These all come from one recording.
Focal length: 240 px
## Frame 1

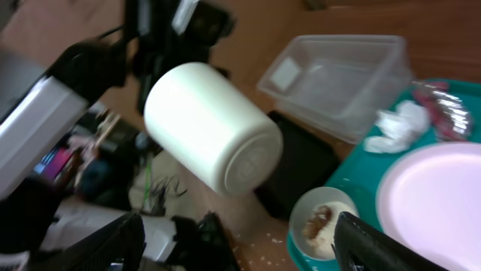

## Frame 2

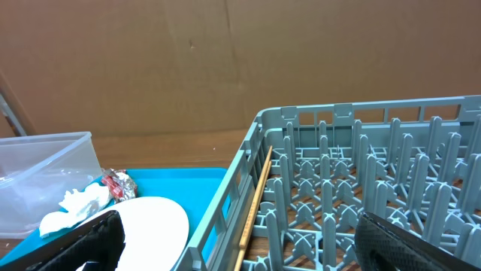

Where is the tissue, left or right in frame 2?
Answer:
Left.
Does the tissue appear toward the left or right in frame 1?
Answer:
Right.
